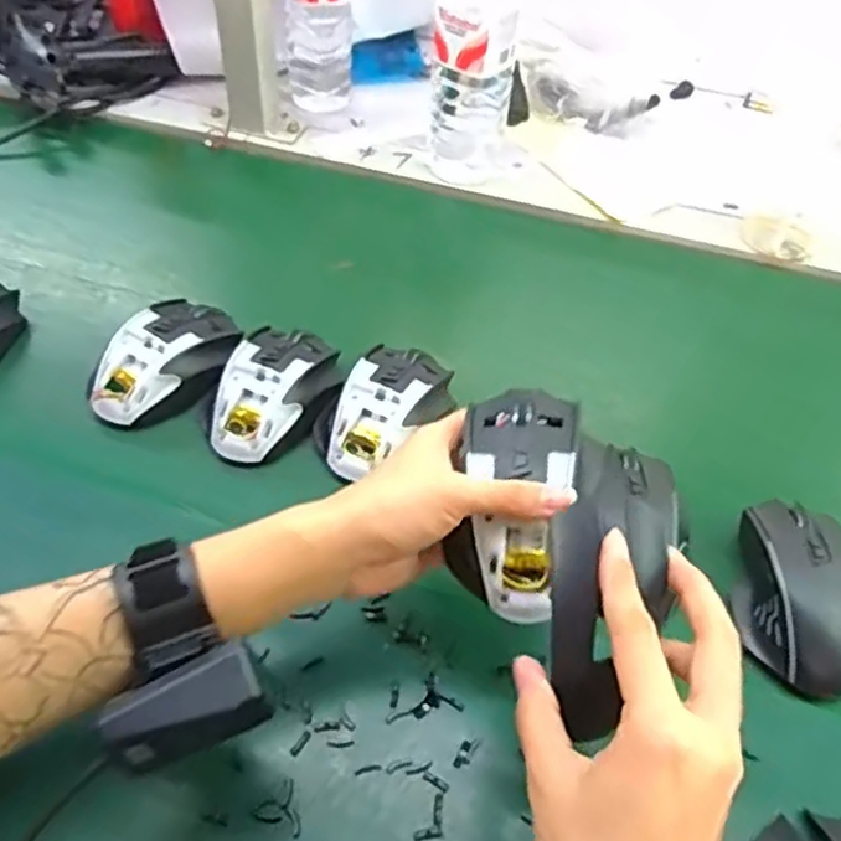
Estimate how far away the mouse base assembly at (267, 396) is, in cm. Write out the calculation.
Edges: (313, 334), (222, 460)
Real size ≈ 10.6 cm
Size in pixels = √((313 - 222)² + (460 - 334)²) = 155 px
Focal length ≈ 800 px
Distance from the camera = focal length · real size / size in pixels = 800 · 10.6 / 155 = 54.7 cm
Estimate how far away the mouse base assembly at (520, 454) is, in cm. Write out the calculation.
Edges: (536, 389), (505, 621)
Real size ≈ 11.5 cm
Size in pixels = √((536 - 505)² + (621 - 389)²) = 234 px
Distance from the camera = focal length · real size / size in pixels = 800 · 11.5 / 234 = 39.3 cm
